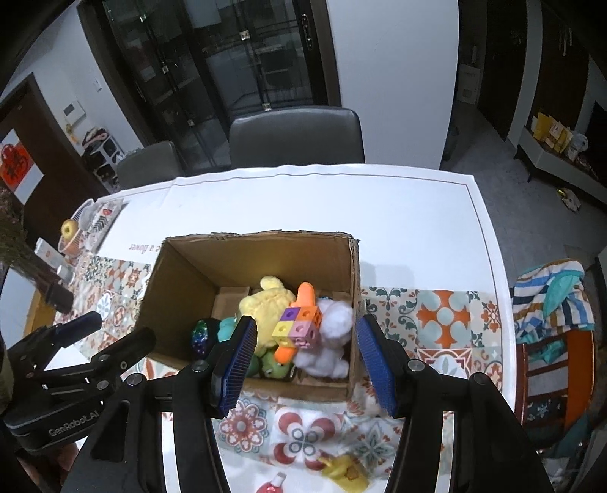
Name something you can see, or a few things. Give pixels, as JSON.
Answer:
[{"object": "striped cloth", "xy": [550, 296]}, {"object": "coloured blocks", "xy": [300, 326]}]

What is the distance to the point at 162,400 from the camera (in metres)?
0.06

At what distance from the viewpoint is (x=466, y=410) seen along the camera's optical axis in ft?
0.17

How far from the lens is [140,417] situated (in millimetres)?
48

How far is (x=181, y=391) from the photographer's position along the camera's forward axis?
61 millimetres

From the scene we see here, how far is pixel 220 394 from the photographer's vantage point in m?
0.07

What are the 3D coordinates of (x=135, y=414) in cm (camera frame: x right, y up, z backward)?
(-5.6, -5.4, -4.8)

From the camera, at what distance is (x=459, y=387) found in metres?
0.06

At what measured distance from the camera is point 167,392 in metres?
0.06

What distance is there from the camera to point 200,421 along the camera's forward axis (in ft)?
0.16
